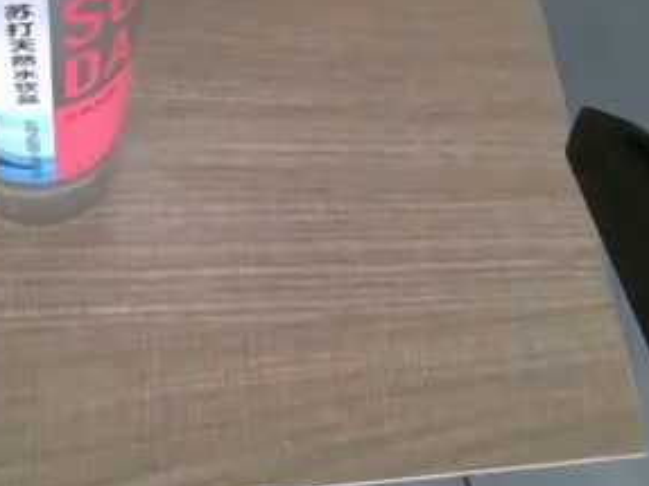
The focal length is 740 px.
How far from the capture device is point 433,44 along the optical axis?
349mm

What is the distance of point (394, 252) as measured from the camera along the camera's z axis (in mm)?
315

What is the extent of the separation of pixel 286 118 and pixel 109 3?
6.73 inches

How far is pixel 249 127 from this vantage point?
0.307m

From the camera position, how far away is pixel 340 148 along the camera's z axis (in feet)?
1.046

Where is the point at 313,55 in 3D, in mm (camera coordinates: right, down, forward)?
(-5, -84, 326)

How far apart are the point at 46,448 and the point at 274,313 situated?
0.317 ft

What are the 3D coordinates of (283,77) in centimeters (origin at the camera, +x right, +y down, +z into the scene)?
(-1.8, -7.2, 31.8)

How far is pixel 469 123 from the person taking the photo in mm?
344

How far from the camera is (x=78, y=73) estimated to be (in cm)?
16.3

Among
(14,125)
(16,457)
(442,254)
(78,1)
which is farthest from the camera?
(442,254)

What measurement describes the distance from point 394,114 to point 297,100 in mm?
45

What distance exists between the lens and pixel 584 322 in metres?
0.334

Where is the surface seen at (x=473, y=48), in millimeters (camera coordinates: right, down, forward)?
(70, -93, 357)

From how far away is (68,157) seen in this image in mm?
210

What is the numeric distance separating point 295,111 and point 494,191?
3.76 inches

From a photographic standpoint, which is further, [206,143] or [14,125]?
[206,143]

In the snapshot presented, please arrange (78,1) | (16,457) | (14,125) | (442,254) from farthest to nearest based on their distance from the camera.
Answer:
(442,254)
(16,457)
(14,125)
(78,1)

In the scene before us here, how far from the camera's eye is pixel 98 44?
0.157 m

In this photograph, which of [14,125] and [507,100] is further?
[507,100]

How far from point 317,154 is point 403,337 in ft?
0.271

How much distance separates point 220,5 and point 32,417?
0.612ft

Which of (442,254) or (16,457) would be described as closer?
(16,457)
